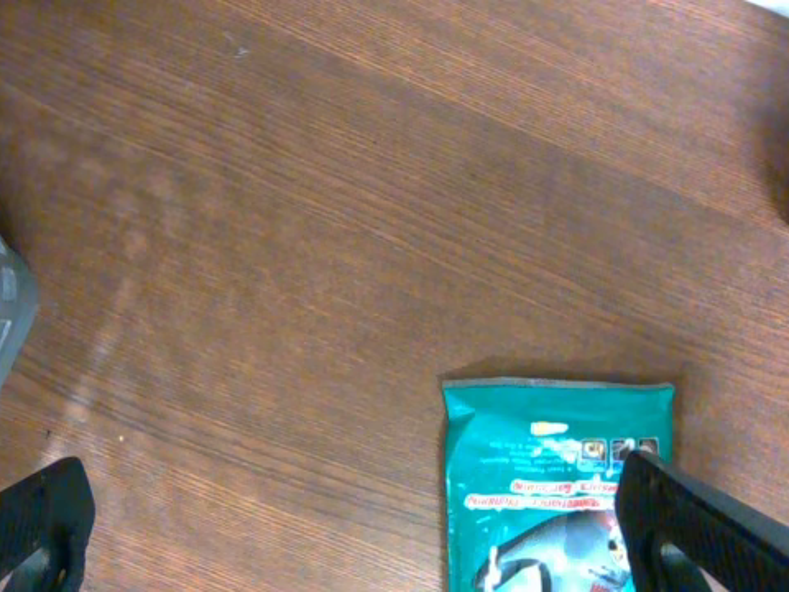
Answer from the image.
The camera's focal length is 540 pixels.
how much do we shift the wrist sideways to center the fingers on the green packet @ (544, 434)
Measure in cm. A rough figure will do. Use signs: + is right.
+11
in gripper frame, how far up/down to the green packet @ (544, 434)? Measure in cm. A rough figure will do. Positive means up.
-14
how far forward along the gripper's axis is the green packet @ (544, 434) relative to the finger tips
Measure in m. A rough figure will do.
0.18
